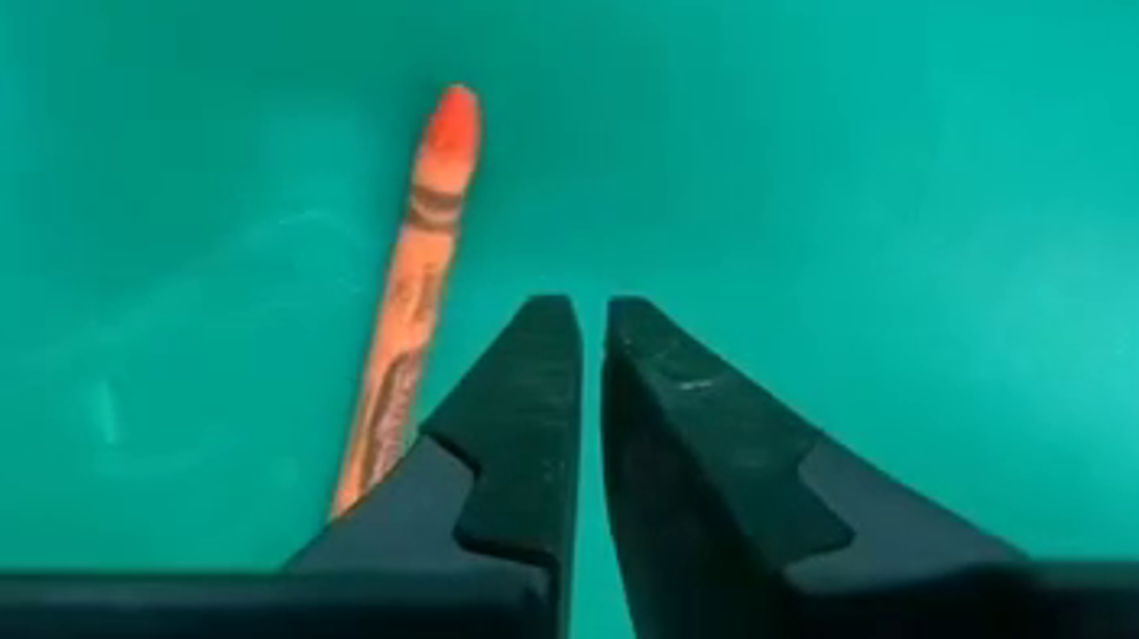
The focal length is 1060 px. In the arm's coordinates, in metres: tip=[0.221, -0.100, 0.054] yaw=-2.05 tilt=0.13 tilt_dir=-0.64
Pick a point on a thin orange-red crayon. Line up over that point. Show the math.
Thin orange-red crayon: pixel (410, 290)
Spot straight below the gripper: (565, 208)
Error right in the image ~ -0.024 m
Error up in the image ~ -0.012 m
Image right, in the arm's axes = (cos(yaw), sin(yaw)) = (cos(-2.05), sin(-2.05)) = (-0.461, -0.887)
Image up, in the arm's axes = (-sin(yaw), cos(yaw)) = (0.887, -0.461)
Move = error right * image right + error up * image up = -0.024 * (-0.461, -0.887) + (-0.012) * (0.887, -0.461) = (0.000, 0.027) m
Target = tip + move = (0.221, -0.100) + (0.000, 0.027) = (0.221, -0.073) m
Distance to move = sqrt(0.000**2 + 0.027**2) = 0.027 m
Lined up already (within 0.02 m)? 0.027 >= 0.02, so no
